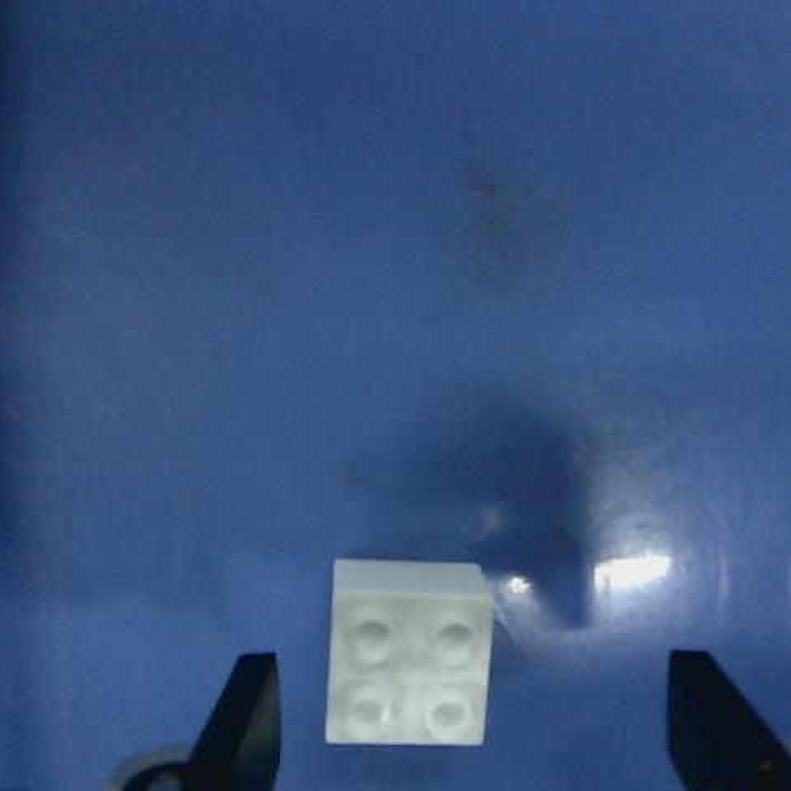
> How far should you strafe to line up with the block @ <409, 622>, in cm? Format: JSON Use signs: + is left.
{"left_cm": 1.5}
